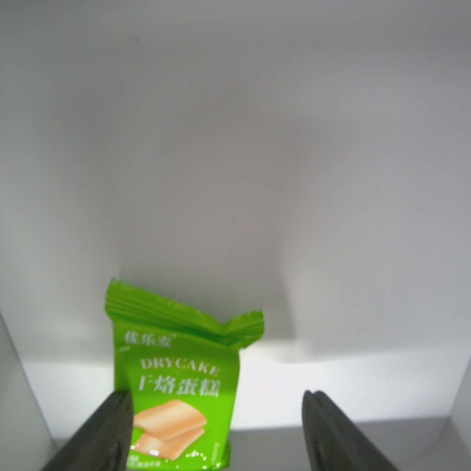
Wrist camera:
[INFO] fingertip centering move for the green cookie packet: left 1.0 cm and up 2.0 cm
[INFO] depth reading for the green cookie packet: 8.5 cm
